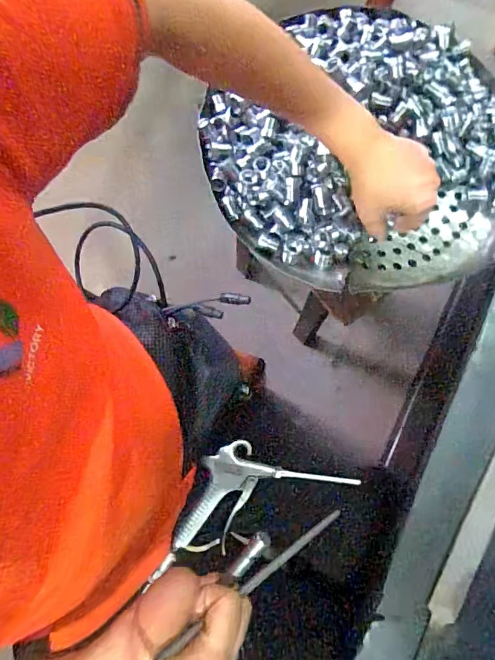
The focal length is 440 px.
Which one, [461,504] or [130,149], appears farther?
[130,149]

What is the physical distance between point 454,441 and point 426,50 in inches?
17.34

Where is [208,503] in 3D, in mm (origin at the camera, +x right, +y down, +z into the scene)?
(-41, 181, 466)

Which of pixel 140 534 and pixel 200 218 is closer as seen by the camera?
pixel 140 534

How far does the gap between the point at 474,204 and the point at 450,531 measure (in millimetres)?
372

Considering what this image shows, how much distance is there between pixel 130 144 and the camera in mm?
1052

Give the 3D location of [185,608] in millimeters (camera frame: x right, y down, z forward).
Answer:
(-39, 175, 283)

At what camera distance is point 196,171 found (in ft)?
3.49

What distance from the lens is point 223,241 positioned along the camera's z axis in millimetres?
1086

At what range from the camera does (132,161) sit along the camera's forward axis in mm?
1058

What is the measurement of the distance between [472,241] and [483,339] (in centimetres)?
14.4

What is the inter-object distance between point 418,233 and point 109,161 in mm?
805

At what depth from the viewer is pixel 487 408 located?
43.5 cm

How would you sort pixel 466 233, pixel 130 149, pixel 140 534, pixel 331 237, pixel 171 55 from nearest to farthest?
1. pixel 171 55
2. pixel 140 534
3. pixel 331 237
4. pixel 466 233
5. pixel 130 149

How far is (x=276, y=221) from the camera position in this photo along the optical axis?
1.611 feet

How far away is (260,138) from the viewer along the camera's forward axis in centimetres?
49.0

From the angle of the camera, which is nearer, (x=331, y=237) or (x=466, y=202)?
(x=331, y=237)

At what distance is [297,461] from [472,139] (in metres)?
0.44

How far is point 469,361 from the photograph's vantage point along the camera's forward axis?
1.473ft

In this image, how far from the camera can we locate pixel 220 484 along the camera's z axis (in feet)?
1.56

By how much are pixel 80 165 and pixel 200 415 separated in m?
0.81

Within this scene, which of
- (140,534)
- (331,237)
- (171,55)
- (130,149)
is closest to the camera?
(171,55)

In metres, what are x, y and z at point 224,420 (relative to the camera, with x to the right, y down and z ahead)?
(-0.026, 0.101, 0.499)
